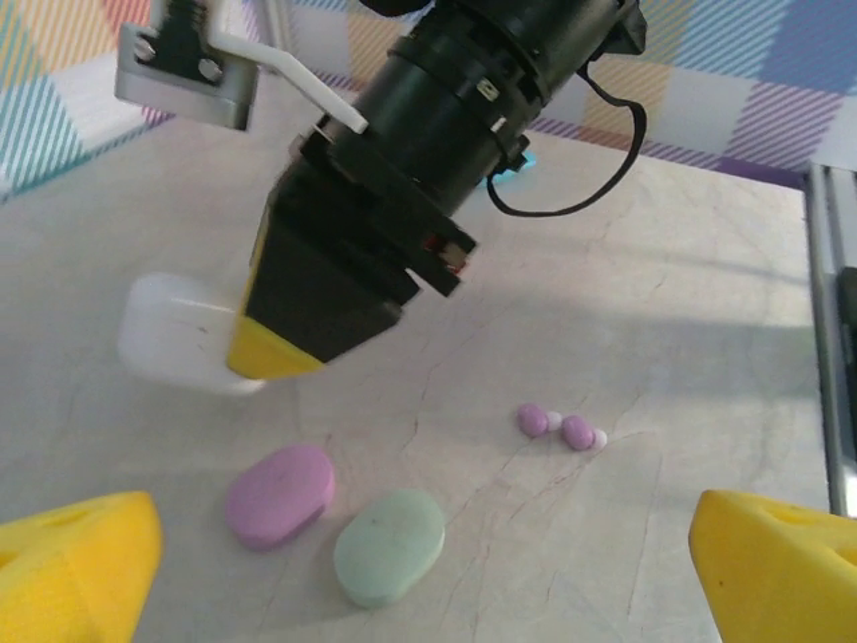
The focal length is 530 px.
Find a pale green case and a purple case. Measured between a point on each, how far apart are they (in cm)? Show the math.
Pale green case: pixel (390, 544), depth ~ 25.1 cm
Purple case: pixel (279, 494), depth ~ 26.9 cm
Difference in the image plane ~ 6.1 cm
Depth difference = 26.9 - 25.1 = 1.8 cm
Total distance = sqrt(difference in the image plane**2 + depth difference**2) = sqrt(6.1**2 + 1.8**2) = 6.4 cm
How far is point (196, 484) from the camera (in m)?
0.299
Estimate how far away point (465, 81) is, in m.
0.174
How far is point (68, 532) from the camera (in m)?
0.075
